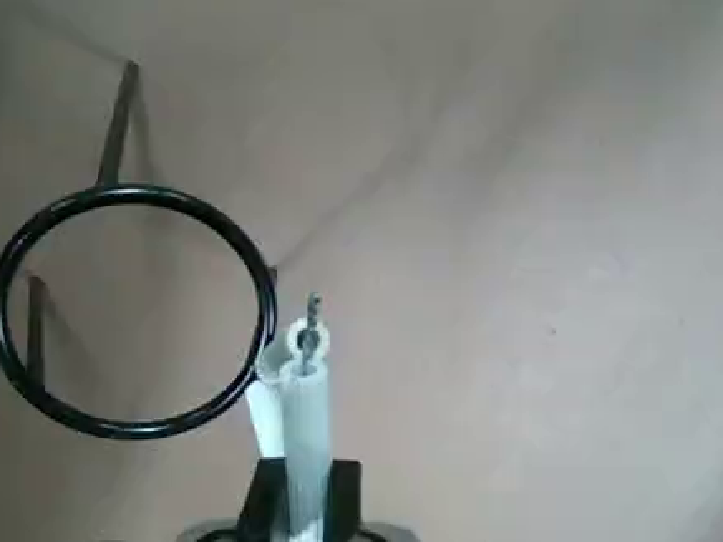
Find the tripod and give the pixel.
<133, 310>
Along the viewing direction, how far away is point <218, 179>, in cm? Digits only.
30.1
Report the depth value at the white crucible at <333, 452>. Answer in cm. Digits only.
White crucible not found
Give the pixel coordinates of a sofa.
No sofa in this image
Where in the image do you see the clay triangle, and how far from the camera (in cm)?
<291, 380>, 14.1 cm
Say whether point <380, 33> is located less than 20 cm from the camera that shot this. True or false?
False
